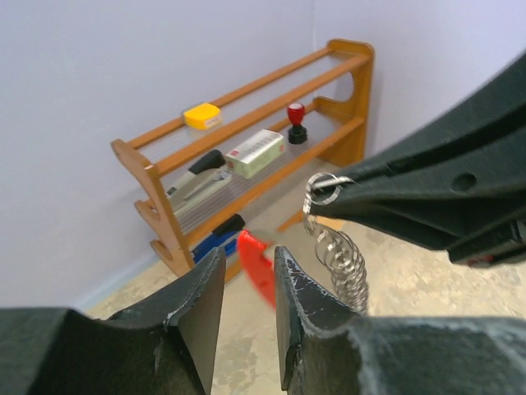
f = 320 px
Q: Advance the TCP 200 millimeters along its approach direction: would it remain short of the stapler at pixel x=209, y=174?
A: Yes.
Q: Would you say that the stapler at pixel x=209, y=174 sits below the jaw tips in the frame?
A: No.
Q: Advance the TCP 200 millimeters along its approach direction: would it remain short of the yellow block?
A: Yes.
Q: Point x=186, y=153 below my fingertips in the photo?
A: No.
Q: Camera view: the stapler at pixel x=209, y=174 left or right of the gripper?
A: Left.
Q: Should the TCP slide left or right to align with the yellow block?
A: Left.
